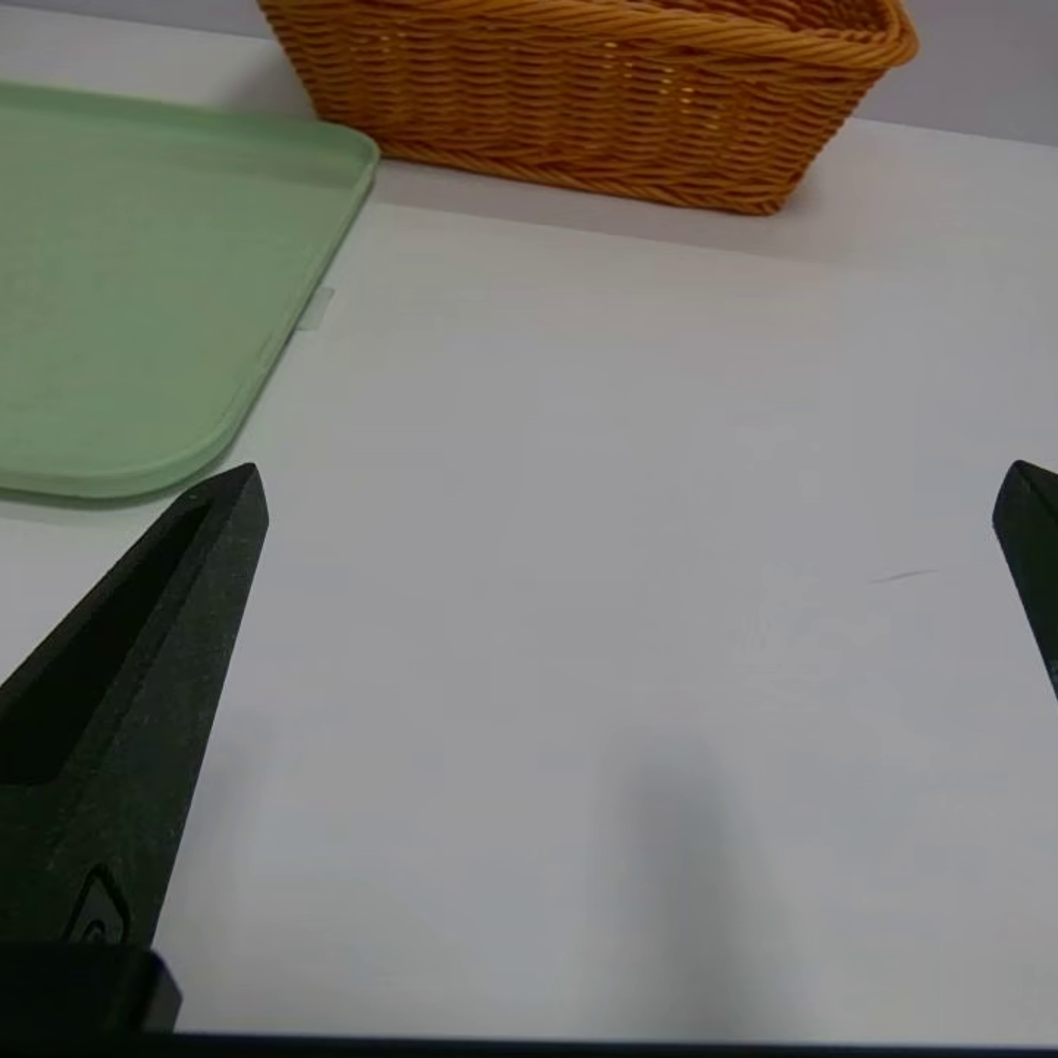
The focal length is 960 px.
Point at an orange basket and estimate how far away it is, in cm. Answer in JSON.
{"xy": [672, 100], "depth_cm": 40.0}
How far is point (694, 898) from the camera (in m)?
0.195
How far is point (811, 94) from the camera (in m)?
0.387
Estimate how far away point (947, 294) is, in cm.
41.3
